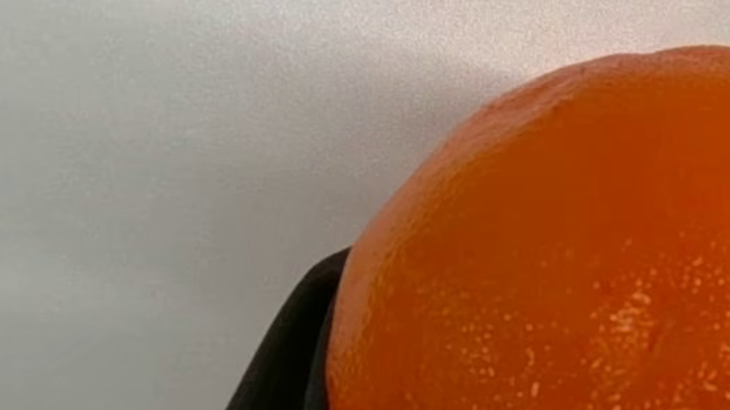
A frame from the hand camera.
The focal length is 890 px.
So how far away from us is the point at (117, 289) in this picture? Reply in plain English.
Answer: From the lens, the point at (117, 289) is about 15.2 cm away.
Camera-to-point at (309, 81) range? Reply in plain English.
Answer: The estimated depth of the point at (309, 81) from the camera is 14.6 cm.
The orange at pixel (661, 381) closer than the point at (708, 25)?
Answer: Yes
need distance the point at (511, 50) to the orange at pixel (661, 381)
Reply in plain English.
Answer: The distance of the point at (511, 50) from the orange at pixel (661, 381) is about 8.2 cm.
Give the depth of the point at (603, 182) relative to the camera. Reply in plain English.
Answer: From the lens, the point at (603, 182) is about 7.6 cm away.
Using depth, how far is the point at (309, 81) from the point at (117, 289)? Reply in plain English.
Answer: The point at (309, 81) and the point at (117, 289) are 4.5 cm apart.
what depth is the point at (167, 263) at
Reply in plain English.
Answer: From the lens, the point at (167, 263) is about 15.1 cm away.
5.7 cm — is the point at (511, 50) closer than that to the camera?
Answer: No
